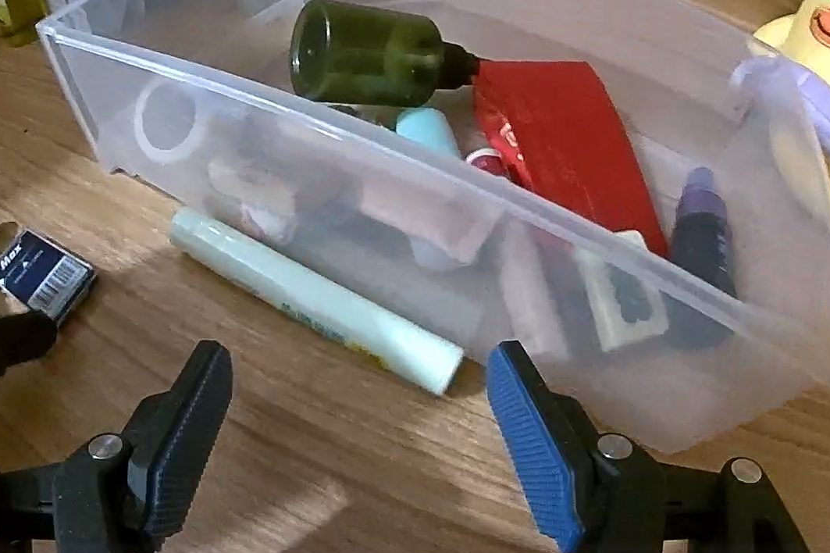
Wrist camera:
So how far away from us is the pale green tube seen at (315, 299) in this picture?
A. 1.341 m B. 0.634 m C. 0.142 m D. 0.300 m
C. 0.142 m
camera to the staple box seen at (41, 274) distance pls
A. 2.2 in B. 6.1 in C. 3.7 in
B. 6.1 in
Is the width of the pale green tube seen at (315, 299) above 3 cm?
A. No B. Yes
A. No
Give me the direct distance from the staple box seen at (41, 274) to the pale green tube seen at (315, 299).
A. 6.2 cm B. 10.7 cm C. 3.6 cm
B. 10.7 cm
